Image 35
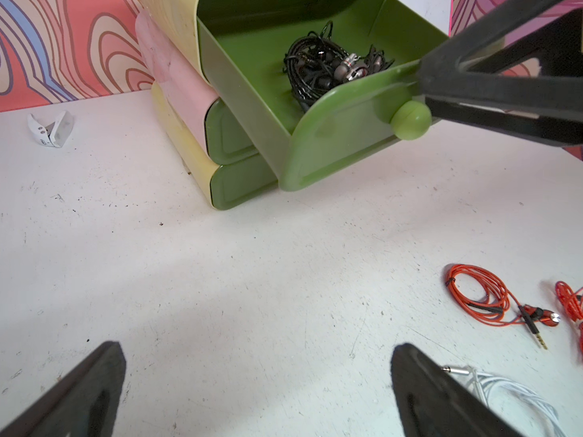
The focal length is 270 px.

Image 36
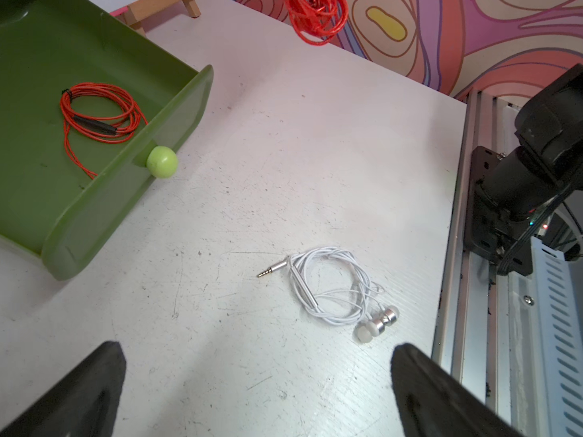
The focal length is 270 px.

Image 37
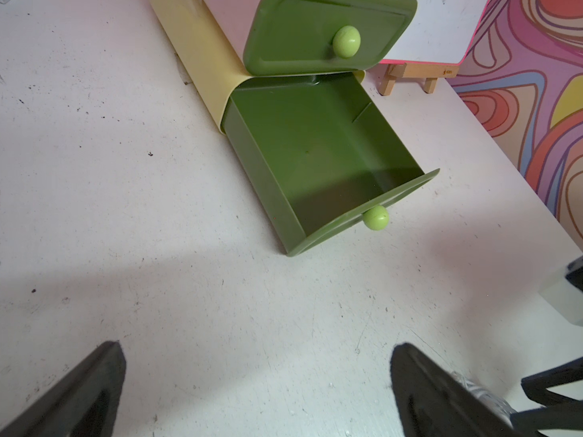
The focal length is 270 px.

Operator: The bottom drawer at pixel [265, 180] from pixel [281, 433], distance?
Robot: 17 centimetres
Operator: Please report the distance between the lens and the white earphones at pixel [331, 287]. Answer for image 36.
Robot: 26 centimetres
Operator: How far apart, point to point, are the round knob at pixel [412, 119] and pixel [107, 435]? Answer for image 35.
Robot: 20 centimetres
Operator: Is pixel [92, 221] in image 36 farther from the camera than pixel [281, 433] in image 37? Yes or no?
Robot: no
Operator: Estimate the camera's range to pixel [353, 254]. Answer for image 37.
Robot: 29 centimetres
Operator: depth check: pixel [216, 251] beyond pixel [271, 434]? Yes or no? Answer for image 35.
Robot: yes
